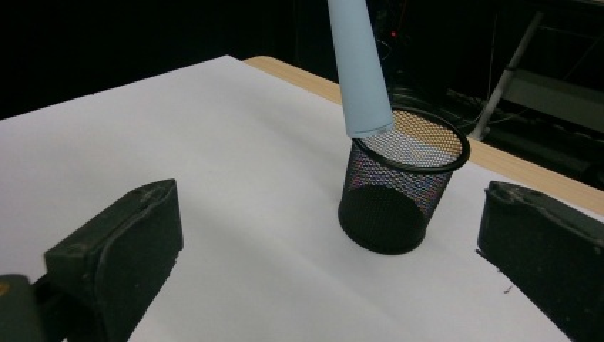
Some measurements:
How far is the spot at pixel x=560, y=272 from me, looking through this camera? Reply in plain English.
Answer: Relative to the camera, the spot at pixel x=560, y=272 sits at a depth of 2.6 inches.
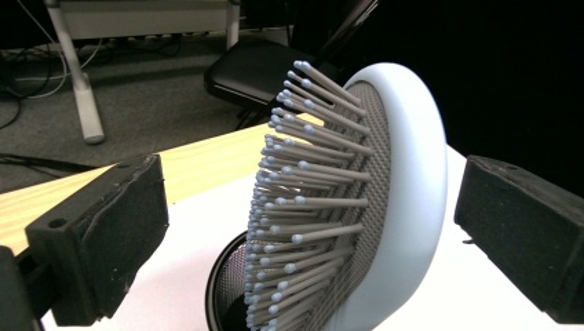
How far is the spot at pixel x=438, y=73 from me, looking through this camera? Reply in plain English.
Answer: Relative to the camera, the spot at pixel x=438, y=73 sits at a depth of 34.9 inches.
